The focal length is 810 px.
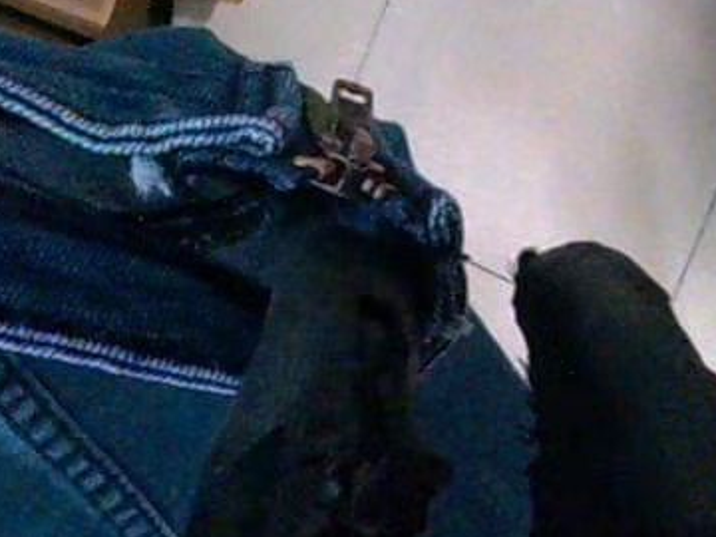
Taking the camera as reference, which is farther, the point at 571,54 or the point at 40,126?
the point at 571,54

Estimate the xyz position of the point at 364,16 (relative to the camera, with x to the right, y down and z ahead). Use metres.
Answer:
(0.010, -0.377, 1.161)

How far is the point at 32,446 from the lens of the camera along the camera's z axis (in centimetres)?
17.0

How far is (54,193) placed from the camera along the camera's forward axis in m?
0.111

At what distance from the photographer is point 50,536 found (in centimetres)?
18.8

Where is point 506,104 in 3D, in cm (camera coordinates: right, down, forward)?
(17.4, -19.3, 91.4)

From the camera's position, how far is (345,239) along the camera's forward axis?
8.6 centimetres

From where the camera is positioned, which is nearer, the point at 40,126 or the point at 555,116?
the point at 40,126

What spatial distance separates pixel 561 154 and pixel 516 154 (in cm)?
6.3

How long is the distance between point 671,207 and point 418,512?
2.373 feet

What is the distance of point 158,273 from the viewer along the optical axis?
0.118 m

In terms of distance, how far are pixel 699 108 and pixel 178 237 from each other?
28.37 inches

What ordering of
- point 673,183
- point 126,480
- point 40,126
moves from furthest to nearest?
point 673,183
point 126,480
point 40,126

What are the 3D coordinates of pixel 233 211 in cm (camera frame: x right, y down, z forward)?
(-1.6, -0.8, 10.5)

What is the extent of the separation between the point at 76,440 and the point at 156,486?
21 millimetres

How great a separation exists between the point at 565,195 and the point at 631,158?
0.268 ft

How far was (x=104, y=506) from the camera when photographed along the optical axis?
7.18 inches

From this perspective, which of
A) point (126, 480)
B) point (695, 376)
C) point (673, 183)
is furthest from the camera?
point (673, 183)

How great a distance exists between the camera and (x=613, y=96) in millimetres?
802

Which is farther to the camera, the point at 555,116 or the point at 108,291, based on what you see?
the point at 555,116

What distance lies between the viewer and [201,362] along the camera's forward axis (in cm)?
12.3

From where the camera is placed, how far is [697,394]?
0.219ft
